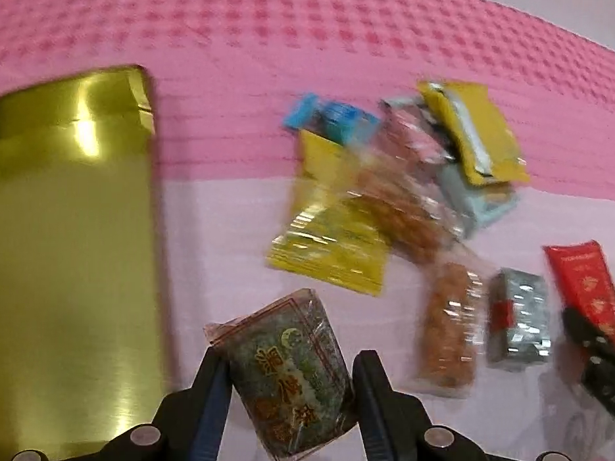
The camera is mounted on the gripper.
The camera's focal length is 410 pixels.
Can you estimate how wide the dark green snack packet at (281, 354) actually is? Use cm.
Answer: Probably around 3.1 centimeters.
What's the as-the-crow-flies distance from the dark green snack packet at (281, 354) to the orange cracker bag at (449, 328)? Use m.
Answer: I'd say 0.145 meters.
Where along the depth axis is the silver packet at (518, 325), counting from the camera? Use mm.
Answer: Its depth is about 227 millimeters.
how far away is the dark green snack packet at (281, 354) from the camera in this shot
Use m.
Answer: It's about 0.109 meters away.
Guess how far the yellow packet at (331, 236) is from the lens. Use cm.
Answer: Roughly 24.9 centimeters from the viewpoint.
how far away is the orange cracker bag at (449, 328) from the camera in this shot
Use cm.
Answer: Its depth is about 21.9 centimeters.
